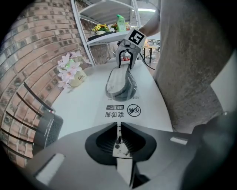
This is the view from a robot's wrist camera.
**dist the spot at x=86, y=67 to the bag at x=119, y=112, in metres? Just the number.**
0.687

**The bag at x=119, y=112 is how far from the camera, in metres? Just the number.**
0.158

**Not the pixel distance, the real one: how far is the spot at x=129, y=65 from the spot at x=125, y=82, in metres? Just the number.**
0.168

**How far is it from the spot at x=133, y=112 over to the spot at x=78, y=53, in metres? Just the number.**
0.391

**Give me the depth of the spot at x=84, y=90. I need it in metres. Just the number.**
0.263

**For this photo, is the spot at x=86, y=67 or the spot at x=129, y=65 closer to the camera?**
spot at x=129, y=65

**Tell me the distance between the camera and the spot at x=78, y=53. I need it in metres. Just the number.**
0.231

